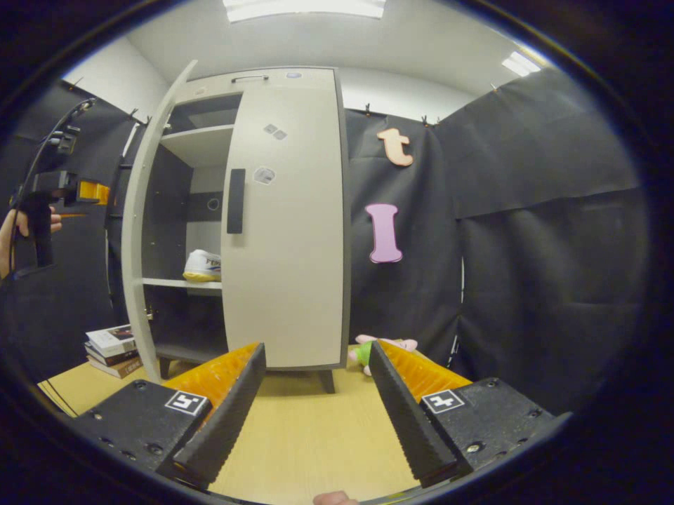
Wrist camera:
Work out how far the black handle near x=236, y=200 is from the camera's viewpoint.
Around 38.1 centimeters.

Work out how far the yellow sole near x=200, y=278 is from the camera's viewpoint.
Around 41.9 centimeters.

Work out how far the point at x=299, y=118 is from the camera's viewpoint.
Around 43.5 centimeters.

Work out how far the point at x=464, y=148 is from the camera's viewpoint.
Around 92.4 centimeters.

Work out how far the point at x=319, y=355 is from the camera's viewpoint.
Around 44.8 centimeters.

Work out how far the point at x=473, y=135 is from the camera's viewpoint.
Around 84.0 centimeters.

